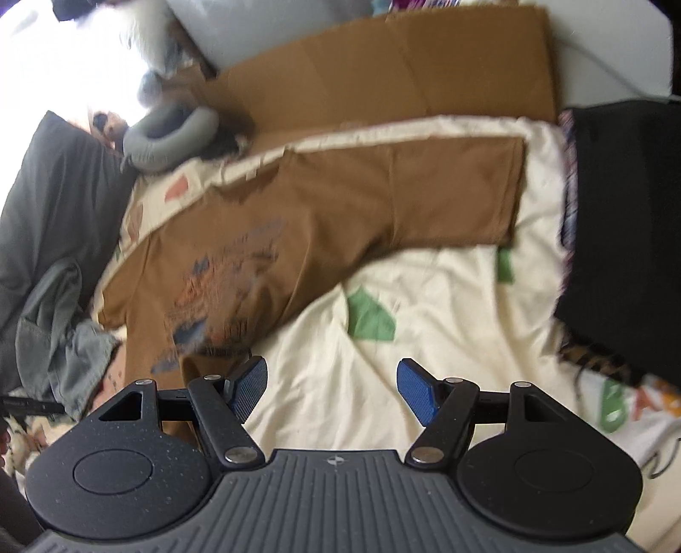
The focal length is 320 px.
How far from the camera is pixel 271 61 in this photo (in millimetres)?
554

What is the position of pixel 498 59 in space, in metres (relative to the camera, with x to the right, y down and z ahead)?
(0.232, -0.333, 0.318)

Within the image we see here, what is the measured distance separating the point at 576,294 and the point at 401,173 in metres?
0.296

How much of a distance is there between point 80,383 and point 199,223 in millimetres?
434

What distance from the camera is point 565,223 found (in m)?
0.220

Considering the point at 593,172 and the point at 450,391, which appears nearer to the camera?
the point at 450,391

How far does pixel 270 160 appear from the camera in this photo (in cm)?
61.0

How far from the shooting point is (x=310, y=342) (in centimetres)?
34.7

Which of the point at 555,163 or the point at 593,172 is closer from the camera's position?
the point at 593,172

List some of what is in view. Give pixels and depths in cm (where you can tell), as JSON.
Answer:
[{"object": "black cloth", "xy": [622, 221]}, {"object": "grey neck pillow", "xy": [170, 136], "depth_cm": 68.0}, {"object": "sheet", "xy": [426, 319], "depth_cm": 30.1}]

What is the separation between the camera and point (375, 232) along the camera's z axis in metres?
0.371

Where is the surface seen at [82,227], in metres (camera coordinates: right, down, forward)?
(-0.714, -0.179, 0.666)

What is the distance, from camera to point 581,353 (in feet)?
0.640

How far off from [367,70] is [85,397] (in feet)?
2.745

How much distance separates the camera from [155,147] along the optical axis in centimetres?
67.2

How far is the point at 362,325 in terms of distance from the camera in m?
0.333

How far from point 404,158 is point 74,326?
0.836 metres

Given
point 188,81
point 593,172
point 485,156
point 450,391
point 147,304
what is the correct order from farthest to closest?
point 188,81 > point 147,304 > point 485,156 > point 593,172 > point 450,391
